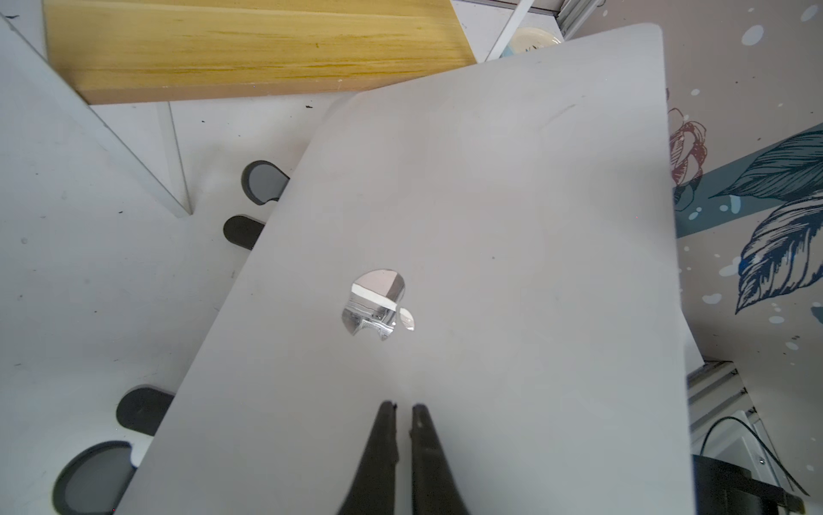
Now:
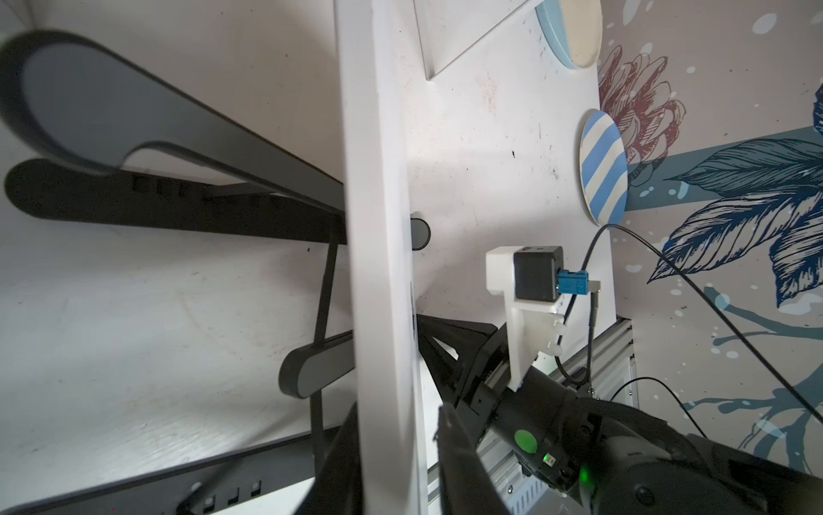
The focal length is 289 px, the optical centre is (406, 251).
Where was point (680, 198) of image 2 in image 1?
[736, 212]
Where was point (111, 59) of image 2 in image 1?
moved
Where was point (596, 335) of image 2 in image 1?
hidden
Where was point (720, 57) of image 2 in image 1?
[720, 75]
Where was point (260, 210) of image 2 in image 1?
hidden
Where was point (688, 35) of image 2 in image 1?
[680, 66]
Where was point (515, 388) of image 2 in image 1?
moved
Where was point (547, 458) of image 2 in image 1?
moved
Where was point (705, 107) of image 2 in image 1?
[725, 121]
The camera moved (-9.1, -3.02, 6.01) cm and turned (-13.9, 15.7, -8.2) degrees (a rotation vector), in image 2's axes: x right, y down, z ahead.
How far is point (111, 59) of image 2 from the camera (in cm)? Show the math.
Same point in image 1: it moved, so can't triangulate
Estimated depth ≈ 7.0 cm
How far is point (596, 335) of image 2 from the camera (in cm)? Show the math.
Same point in image 1: hidden, so can't triangulate
Estimated depth ≈ 53.2 cm
